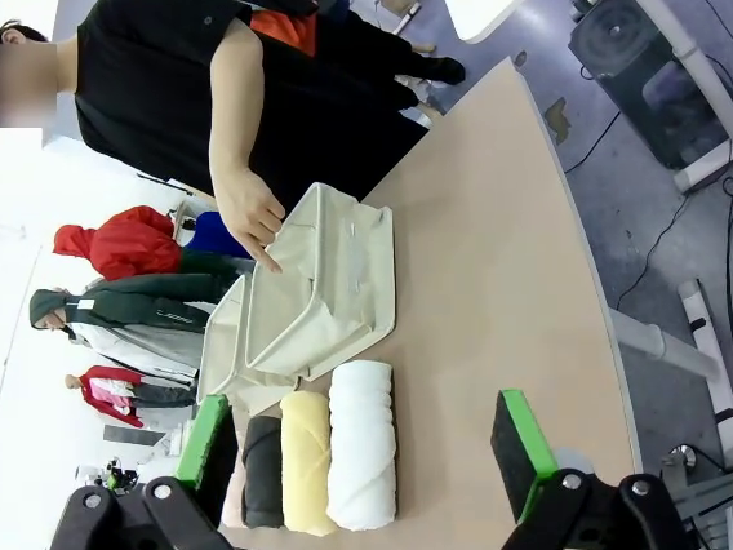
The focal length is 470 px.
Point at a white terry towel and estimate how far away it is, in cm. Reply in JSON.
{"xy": [361, 474], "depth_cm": 51.5}
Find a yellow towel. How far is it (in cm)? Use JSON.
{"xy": [303, 434], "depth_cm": 68.0}
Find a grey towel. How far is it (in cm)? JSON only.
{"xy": [261, 448], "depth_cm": 80.0}
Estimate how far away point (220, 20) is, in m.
0.624
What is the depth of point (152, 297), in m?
1.995
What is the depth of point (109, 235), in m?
2.196
